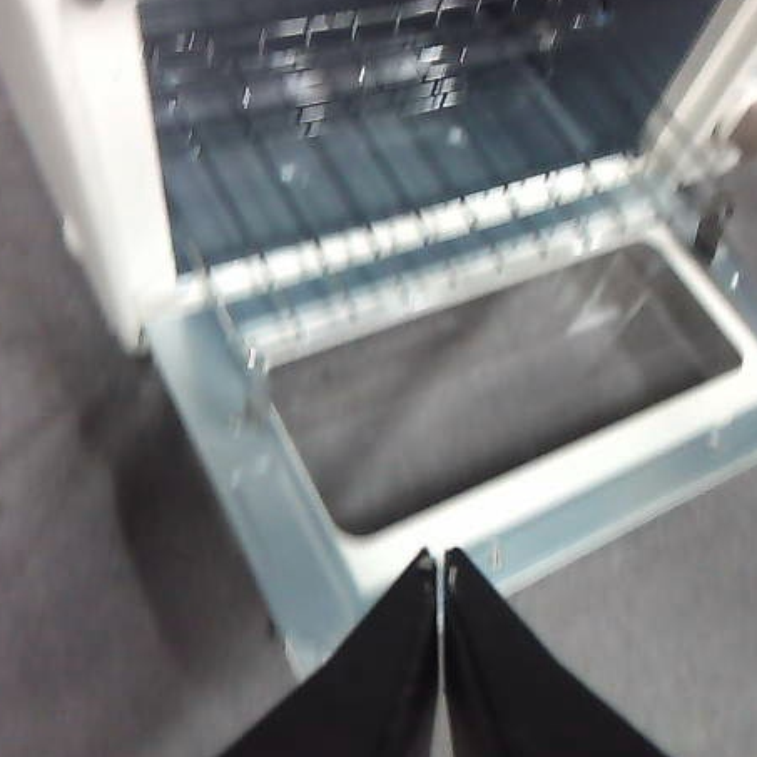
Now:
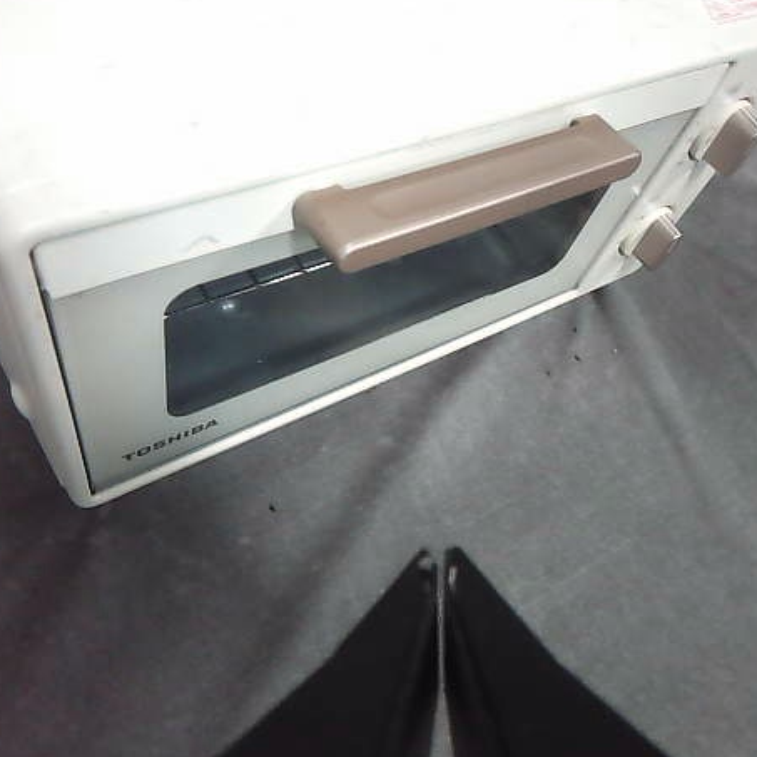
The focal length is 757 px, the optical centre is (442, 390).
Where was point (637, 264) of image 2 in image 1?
[733, 156]
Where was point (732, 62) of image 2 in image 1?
out of view
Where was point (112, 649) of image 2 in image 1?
[157, 494]
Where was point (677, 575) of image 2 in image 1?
[755, 483]
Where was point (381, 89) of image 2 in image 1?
out of view
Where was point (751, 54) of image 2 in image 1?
out of view
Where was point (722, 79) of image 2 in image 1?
out of view
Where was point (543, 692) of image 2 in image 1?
on the gripper
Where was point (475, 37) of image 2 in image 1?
out of view
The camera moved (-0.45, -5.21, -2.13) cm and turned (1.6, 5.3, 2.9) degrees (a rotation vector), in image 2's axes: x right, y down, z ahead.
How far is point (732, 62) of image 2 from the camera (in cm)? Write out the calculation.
Same point in image 1: out of view, so can't triangulate
Depth ≈ 33.5 cm
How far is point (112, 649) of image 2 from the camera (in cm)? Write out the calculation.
Same point in image 1: (157, 494)
Lens distortion: small
Without the rotation = (157, 494) rotated by (-1.6, -5.3, -2.9) degrees = (79, 537)
Parallax in y = 537 - 649 = -112 px
Pixels from centre = 537 - 390 = 147 px
Depth = (focal length * move down - pixels from centre * move ahead) / parallax = (757 * (-5.21) - 147 * (-2.13)) / (-112) = (-3943.97 - (-313.11)) / (-112) = -3630.86 / (-112) = 32.4 cm
